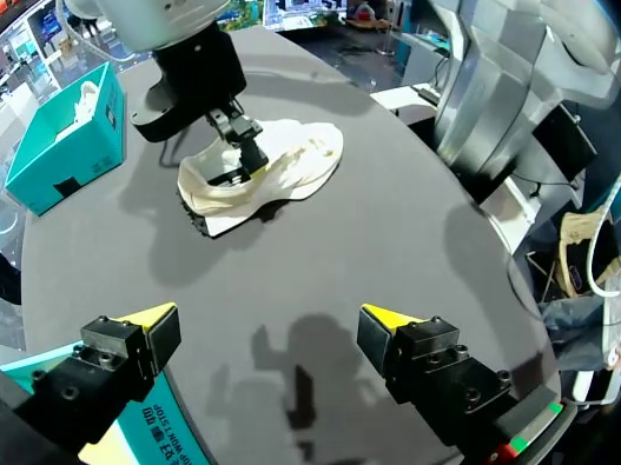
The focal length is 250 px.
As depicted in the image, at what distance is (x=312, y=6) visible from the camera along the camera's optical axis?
204.2cm

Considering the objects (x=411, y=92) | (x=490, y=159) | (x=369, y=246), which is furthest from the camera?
(x=411, y=92)

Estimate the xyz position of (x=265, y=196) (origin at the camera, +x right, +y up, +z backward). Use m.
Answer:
(-0.064, 0.053, -0.354)

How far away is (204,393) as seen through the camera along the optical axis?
0.259m

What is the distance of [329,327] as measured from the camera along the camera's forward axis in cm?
31.6

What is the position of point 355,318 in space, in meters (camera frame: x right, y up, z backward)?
(0.063, -0.117, -0.324)

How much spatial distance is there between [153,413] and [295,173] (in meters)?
0.374

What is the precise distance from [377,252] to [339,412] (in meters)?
0.237

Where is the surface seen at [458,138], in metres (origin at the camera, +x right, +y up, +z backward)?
(0.480, 0.285, -0.648)

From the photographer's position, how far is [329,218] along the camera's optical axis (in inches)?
15.31

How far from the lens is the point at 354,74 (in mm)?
1964

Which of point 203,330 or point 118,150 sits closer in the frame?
point 203,330

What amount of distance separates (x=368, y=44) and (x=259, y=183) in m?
3.204

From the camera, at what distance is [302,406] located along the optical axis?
0.870 feet

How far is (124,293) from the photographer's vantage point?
304mm

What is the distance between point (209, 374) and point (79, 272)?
1.009 feet

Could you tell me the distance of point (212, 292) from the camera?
324 millimetres

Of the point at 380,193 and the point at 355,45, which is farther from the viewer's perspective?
the point at 355,45

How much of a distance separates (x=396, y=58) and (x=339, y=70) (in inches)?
34.14

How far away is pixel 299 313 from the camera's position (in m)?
0.322

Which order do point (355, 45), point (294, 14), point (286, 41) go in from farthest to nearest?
1. point (355, 45)
2. point (294, 14)
3. point (286, 41)

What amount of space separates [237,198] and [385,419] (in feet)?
1.219

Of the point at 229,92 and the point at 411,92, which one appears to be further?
the point at 411,92
